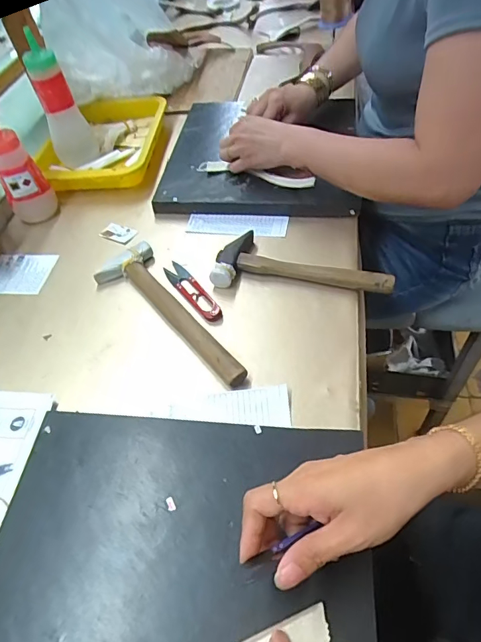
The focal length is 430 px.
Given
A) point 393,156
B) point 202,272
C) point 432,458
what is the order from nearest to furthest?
1. point 432,458
2. point 393,156
3. point 202,272

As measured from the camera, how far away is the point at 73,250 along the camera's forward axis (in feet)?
2.008

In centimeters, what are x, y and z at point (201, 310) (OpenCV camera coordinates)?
(-4.6, -1.2, 51.5)

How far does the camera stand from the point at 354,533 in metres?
0.272

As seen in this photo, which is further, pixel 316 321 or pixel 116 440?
pixel 316 321

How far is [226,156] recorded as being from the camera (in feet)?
2.087

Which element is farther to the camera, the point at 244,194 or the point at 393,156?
the point at 244,194

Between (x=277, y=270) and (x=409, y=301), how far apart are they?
28.2cm

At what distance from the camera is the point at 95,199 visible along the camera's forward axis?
68.1cm

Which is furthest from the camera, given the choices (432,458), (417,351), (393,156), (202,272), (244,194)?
(417,351)

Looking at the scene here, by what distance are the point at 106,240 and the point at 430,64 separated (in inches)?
17.51

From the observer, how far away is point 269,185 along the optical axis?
62.5 centimetres

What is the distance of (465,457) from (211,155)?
557mm

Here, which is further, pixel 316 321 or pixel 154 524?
pixel 316 321

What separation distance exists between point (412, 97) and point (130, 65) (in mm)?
523

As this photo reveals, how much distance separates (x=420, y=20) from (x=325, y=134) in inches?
5.84

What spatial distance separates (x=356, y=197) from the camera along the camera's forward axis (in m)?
0.570

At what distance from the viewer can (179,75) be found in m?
0.857

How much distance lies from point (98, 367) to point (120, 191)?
333mm

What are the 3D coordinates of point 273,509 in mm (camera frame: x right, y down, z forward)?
(22, 124, 286)

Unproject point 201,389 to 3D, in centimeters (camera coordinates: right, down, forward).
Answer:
(-4.1, 7.1, 45.2)

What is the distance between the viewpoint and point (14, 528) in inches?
14.49

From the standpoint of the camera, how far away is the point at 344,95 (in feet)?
2.632
